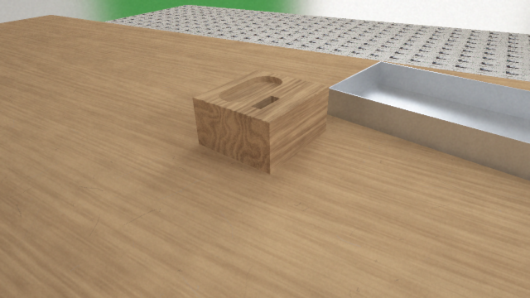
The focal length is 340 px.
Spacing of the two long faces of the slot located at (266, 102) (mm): 12
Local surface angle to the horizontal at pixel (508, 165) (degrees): 90
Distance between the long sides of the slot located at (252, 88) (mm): 41
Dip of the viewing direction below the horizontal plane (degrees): 31
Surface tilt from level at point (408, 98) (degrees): 0
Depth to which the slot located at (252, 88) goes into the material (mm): 8
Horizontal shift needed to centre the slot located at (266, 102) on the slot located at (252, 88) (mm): 43
